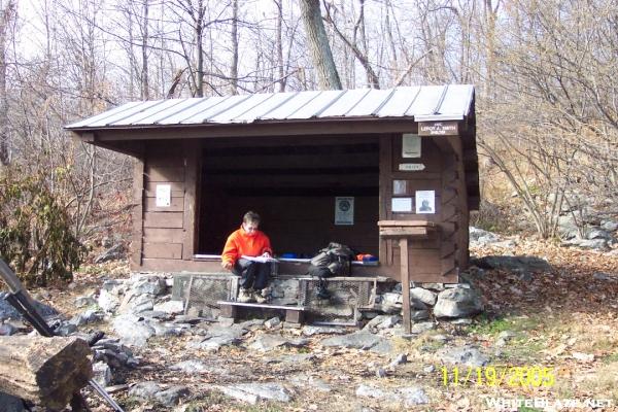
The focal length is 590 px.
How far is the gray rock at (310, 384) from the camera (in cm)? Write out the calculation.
Opposite edges: (289, 380), (332, 387)
Actual size ≈ 39.9 cm
Size in pixels = sqrt((332 - 289)^2 + (387 - 380)^2) = 44 px
Distance = focal length * actual size / size in pixels = 590 * 39.9 / 44 = 535.0 cm
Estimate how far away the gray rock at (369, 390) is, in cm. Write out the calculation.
Opposite edges: (355, 390), (386, 393)
Actual size ≈ 26.7 cm
Size in pixels = sqrt((386 - 355)^2 + (393 - 390)^2) = 31 px
Distance = focal length * actual size / size in pixels = 590 * 26.7 / 31 = 508.2 cm
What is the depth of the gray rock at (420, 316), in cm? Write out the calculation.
Opposite edges: (411, 316), (430, 314)
Actual size ≈ 24.8 cm
Size in pixels = sqrt((430 - 411)^2 + (316 - 314)^2) = 19 px
Distance = focal length * actual size / size in pixels = 590 * 24.8 / 19 = 770.1 cm
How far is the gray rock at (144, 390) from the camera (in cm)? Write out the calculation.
Opposite edges: (128, 390), (161, 390)
Actual size ≈ 27.4 cm
Size in pixels = 161 - 128 = 33 px
Distance = focal length * actual size / size in pixels = 590 * 27.4 / 33 = 489.9 cm
